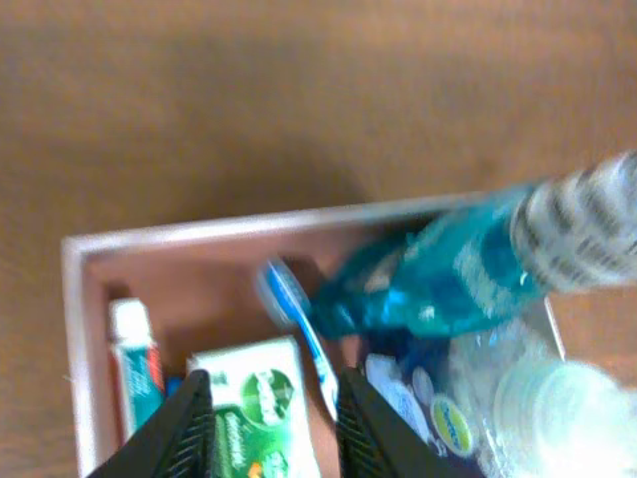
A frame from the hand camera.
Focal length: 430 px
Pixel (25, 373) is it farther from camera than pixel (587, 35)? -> No.
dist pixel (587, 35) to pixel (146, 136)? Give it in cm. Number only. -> 39.7
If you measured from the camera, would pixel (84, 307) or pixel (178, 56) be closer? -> pixel (84, 307)
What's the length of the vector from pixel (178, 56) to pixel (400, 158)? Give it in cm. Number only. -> 16.4
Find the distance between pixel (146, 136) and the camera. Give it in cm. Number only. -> 25.3
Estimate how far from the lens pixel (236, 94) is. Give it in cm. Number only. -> 27.9
